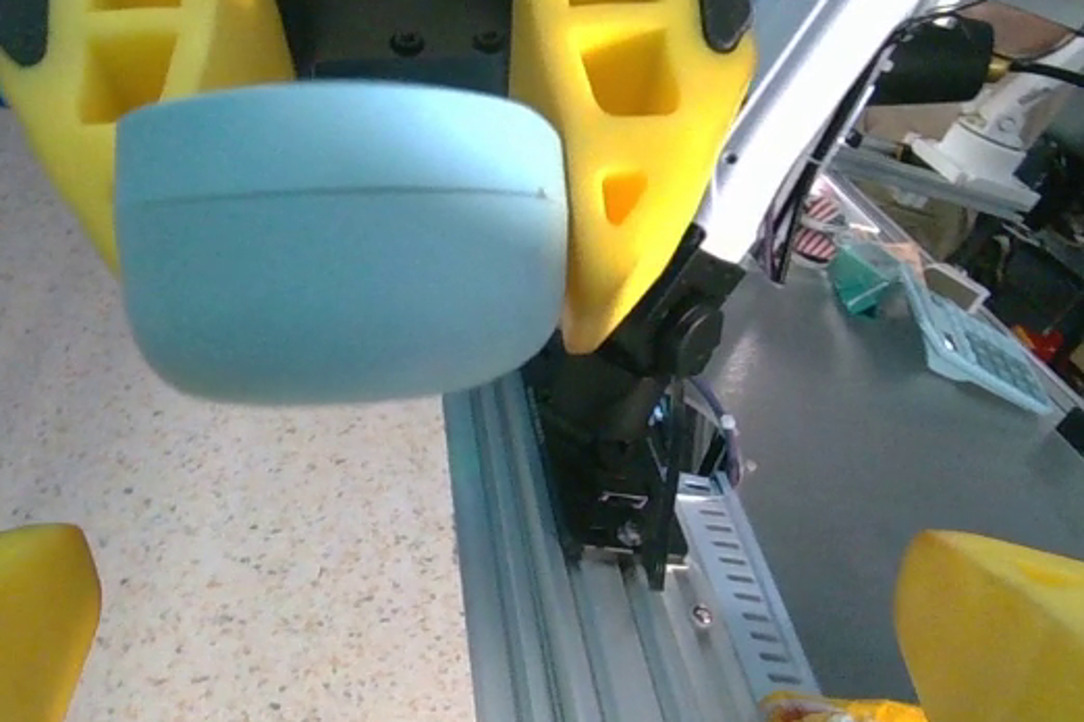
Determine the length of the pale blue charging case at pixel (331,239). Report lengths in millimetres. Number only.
38
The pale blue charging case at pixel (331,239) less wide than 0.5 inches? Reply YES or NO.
NO
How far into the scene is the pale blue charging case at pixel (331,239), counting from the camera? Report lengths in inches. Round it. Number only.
2
